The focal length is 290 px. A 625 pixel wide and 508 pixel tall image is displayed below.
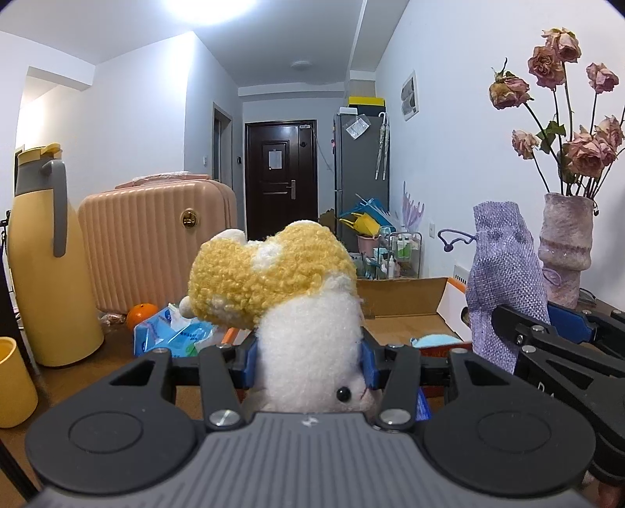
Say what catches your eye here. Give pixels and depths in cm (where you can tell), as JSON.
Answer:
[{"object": "open cardboard box", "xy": [406, 305], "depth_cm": 48.5}, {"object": "pink suitcase", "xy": [156, 242], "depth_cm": 42.7}, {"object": "yellow thermos jug", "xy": [42, 257]}, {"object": "pouch", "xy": [501, 281], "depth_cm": 15.4}]

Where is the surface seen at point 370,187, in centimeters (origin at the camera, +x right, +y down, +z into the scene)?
(61.6, -76.1, 293.5)

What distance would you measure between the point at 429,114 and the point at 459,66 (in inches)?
21.01

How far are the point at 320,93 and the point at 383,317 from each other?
453.3 centimetres

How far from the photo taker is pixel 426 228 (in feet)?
6.221

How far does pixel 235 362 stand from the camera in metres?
0.099

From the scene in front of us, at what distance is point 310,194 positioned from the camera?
15.182 ft

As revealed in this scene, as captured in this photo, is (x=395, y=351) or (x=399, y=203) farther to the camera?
(x=399, y=203)

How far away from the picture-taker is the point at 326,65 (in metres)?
3.298

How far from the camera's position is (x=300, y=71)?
3.513m

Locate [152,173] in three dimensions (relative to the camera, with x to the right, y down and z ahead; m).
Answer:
(-1.531, -0.843, 2.439)

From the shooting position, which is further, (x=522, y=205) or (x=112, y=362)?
(x=522, y=205)

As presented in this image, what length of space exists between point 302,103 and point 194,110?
7.310 ft

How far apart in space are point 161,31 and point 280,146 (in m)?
2.738

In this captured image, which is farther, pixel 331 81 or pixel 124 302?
pixel 331 81

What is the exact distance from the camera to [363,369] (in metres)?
0.110

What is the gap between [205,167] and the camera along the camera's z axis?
3009 millimetres

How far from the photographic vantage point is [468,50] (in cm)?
99.8
